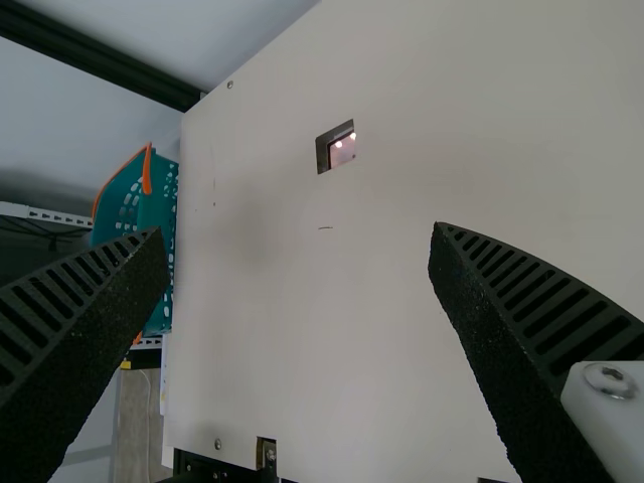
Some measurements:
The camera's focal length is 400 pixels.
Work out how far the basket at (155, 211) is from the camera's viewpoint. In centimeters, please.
Looks like 71.6 cm.
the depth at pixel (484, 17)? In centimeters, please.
36.6 cm, roughly.
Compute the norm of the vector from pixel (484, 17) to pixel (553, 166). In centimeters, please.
roughly 16.4 cm
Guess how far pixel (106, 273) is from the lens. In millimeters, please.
It's roughly 92 mm from the lens.
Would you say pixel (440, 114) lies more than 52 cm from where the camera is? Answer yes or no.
No.
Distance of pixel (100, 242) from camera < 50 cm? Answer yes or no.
No.
